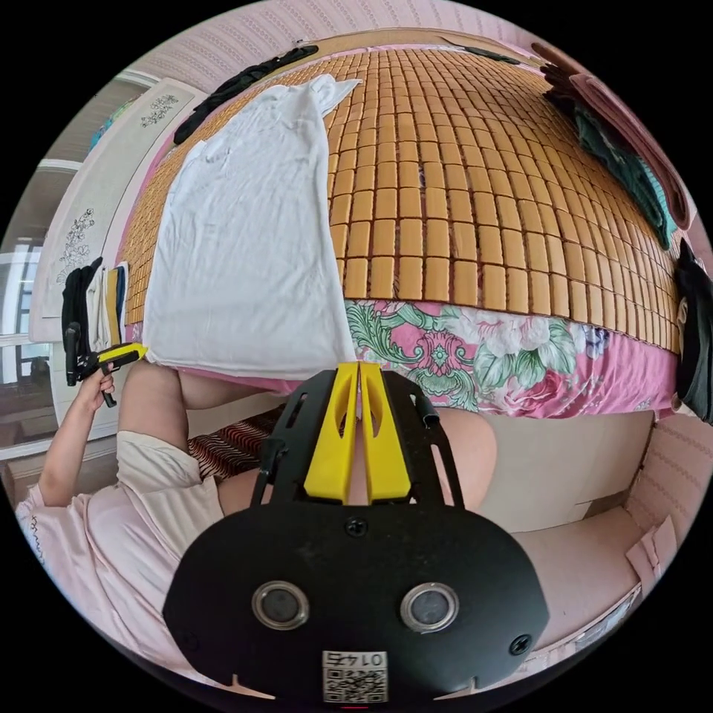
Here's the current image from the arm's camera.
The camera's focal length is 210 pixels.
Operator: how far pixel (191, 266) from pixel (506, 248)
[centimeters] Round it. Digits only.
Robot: 40
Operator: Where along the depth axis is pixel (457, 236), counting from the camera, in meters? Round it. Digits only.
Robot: 0.14
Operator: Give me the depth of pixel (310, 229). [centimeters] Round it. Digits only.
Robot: 18
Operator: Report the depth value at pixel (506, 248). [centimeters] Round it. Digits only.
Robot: 13
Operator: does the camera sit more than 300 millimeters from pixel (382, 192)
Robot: No
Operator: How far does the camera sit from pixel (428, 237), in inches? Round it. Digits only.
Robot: 6
